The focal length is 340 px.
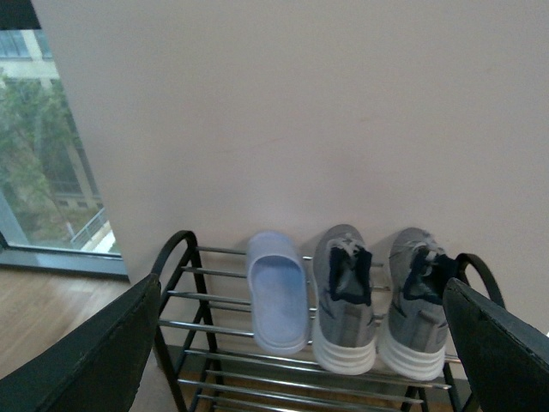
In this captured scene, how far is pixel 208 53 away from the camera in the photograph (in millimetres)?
469

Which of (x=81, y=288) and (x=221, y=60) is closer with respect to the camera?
(x=221, y=60)

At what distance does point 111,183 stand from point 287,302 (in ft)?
1.194

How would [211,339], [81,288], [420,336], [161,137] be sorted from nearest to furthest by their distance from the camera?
[420,336] < [161,137] < [211,339] < [81,288]

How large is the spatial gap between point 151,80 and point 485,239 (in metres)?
0.570

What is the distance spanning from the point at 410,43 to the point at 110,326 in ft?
1.589

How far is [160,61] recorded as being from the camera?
1.577 ft

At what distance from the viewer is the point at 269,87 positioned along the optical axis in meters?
0.481

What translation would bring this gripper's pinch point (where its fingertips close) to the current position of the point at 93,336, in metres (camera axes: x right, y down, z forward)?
(-0.046, 0.004, -0.029)

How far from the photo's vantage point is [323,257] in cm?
48.3

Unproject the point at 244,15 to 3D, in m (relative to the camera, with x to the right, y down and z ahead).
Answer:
(-0.040, -0.253, 0.440)

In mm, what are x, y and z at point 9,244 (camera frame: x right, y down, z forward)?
(-1361, 175, 1737)

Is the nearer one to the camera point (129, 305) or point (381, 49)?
point (129, 305)

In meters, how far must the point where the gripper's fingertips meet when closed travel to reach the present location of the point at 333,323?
0.355

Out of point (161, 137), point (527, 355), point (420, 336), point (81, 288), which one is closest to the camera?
point (527, 355)

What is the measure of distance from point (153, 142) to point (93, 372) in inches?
20.47

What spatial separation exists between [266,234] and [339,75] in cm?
27.4

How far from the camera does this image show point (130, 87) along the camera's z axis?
50.4 cm

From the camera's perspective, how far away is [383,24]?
0.429 meters

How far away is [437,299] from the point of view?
41.7 centimetres

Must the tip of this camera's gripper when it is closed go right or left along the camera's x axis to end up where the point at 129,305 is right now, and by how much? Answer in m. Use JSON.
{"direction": "left", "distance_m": 0.043}

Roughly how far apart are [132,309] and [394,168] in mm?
495

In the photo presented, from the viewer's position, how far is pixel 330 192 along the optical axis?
1.793ft

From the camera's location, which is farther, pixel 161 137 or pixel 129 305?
pixel 161 137

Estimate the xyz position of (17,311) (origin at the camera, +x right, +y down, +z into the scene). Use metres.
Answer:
(-1.125, 0.442, 1.479)

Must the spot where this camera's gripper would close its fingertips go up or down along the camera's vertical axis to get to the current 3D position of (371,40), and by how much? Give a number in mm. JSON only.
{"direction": "up", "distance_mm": 242}

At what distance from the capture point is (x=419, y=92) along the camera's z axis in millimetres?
466
